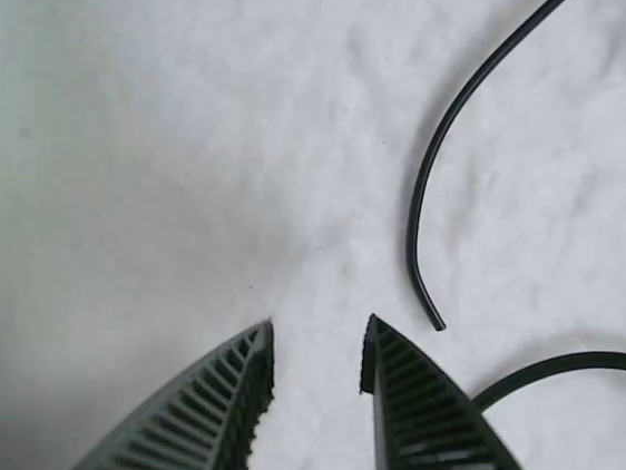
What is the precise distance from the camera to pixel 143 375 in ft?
0.538

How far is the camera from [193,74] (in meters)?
0.160

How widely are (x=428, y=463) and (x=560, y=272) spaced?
95 millimetres

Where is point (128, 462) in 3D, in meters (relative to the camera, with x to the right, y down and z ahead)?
(-0.030, 0.037, 0.080)

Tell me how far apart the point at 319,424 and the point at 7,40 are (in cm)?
16.1

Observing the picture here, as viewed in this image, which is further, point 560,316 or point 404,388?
point 560,316

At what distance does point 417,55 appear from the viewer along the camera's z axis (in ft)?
0.509

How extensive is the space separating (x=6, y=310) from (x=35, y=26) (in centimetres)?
9.4

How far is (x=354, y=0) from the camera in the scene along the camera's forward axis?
156mm

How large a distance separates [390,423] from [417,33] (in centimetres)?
11.6

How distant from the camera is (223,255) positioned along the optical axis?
161mm

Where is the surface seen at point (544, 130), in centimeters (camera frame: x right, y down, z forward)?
(6.9, -3.1, 15.3)

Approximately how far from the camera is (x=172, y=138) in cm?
16.1

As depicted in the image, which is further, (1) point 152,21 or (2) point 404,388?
(1) point 152,21

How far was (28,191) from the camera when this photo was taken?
16.5 cm

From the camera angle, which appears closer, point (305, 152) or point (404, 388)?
point (404, 388)

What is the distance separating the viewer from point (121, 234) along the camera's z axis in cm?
16.3

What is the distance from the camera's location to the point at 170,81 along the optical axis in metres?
0.161

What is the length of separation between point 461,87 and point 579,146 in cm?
3.9

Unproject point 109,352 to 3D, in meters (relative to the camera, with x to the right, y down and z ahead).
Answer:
(-0.067, 0.039, 0.165)

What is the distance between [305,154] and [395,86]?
0.112 ft
